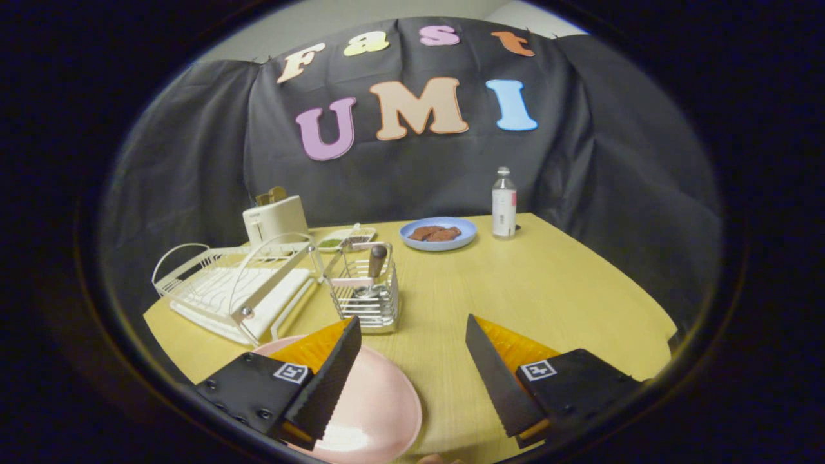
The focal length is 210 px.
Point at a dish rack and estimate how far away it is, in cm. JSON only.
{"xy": [365, 295], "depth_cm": 25.4}
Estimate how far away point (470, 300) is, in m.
0.290
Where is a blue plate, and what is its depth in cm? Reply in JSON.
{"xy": [445, 221], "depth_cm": 59.9}
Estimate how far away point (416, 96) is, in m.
0.615
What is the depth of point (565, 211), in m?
0.668
